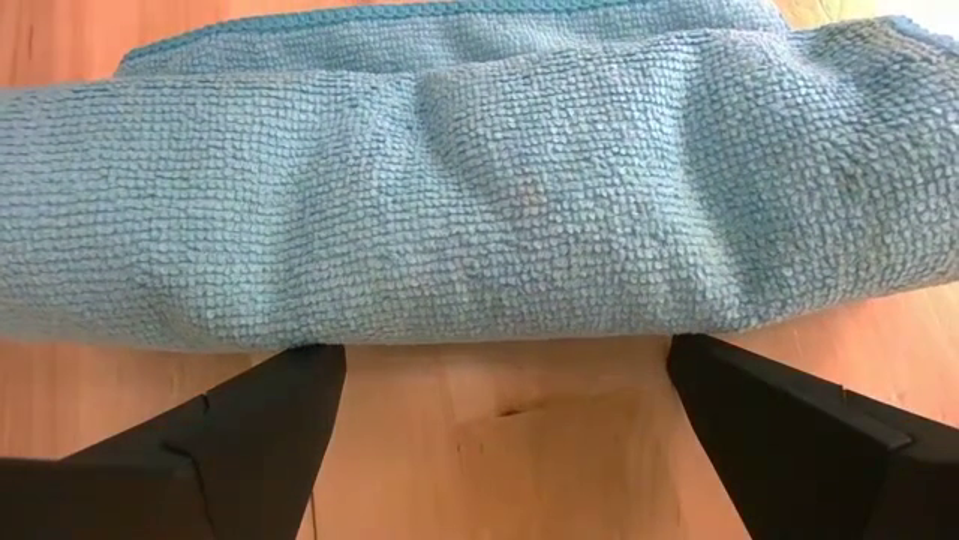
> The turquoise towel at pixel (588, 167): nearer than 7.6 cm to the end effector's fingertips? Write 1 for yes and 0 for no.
1
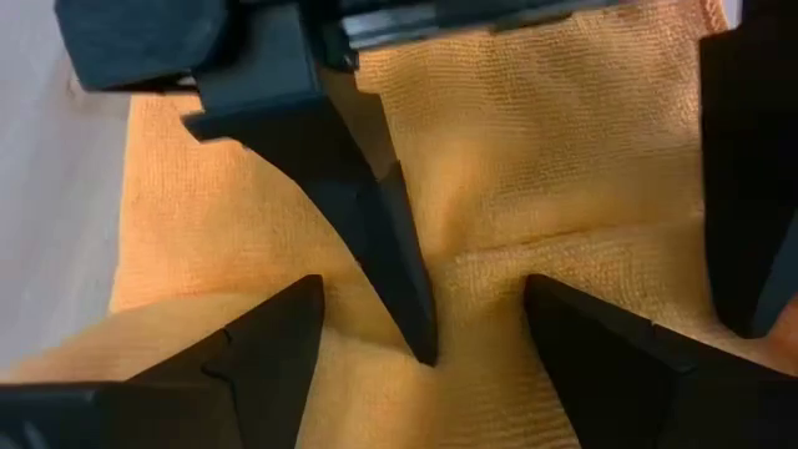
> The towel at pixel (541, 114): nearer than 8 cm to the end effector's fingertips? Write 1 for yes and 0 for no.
1
